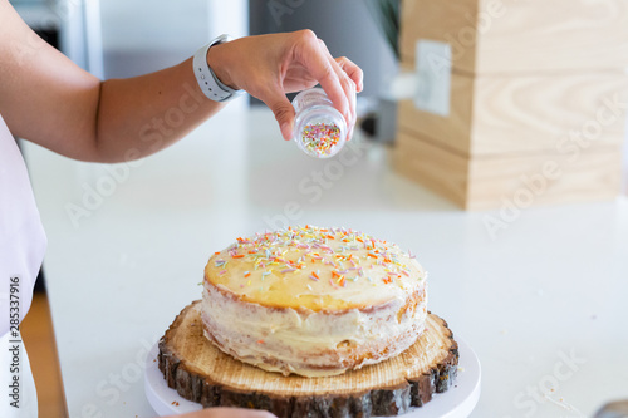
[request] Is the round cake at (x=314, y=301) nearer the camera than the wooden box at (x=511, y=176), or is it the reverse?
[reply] the round cake
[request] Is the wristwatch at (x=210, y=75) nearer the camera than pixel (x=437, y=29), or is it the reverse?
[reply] the wristwatch at (x=210, y=75)
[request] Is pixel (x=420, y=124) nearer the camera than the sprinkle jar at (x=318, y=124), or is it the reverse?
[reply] the sprinkle jar at (x=318, y=124)
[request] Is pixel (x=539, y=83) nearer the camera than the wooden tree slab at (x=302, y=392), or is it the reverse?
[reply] the wooden tree slab at (x=302, y=392)
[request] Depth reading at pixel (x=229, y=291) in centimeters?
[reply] 89.6 cm
